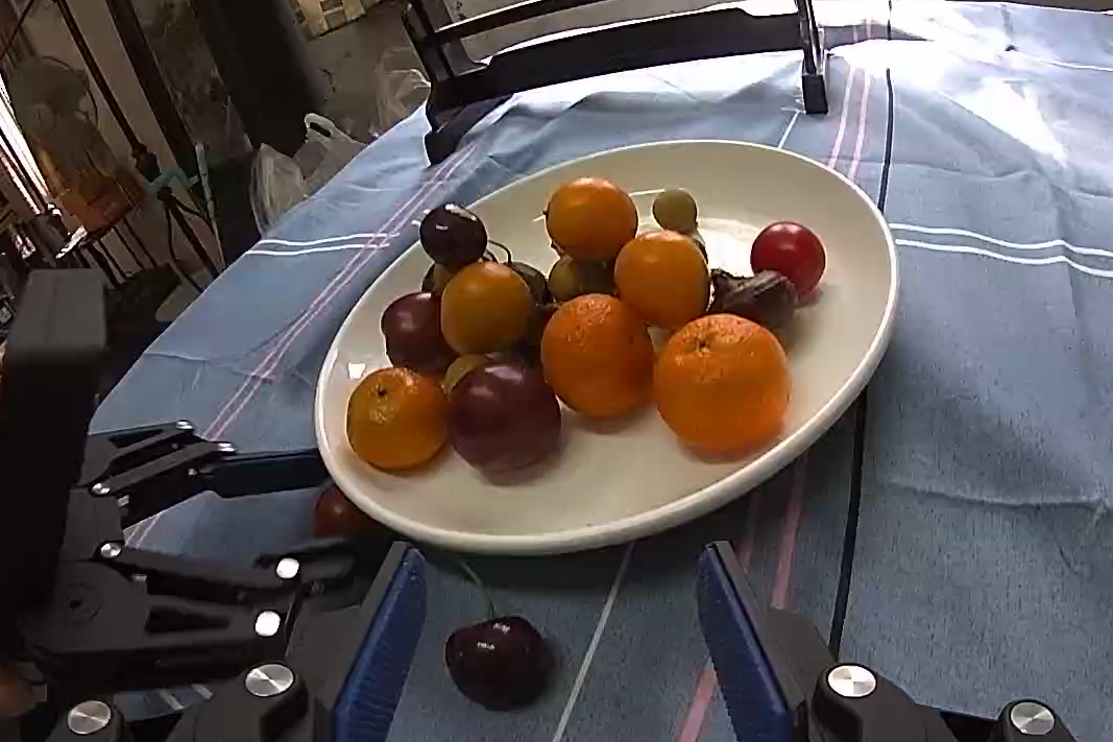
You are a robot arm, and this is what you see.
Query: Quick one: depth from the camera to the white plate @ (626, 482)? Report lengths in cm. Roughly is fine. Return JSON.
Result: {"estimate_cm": 22}
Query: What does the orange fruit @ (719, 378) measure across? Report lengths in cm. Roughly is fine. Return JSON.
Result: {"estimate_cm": 4}
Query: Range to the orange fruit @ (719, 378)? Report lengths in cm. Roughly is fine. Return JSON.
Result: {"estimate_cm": 19}
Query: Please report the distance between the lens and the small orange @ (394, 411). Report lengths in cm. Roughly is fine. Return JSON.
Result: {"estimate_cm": 24}
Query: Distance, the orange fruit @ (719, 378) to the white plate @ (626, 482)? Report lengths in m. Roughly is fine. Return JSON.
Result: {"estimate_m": 0.05}
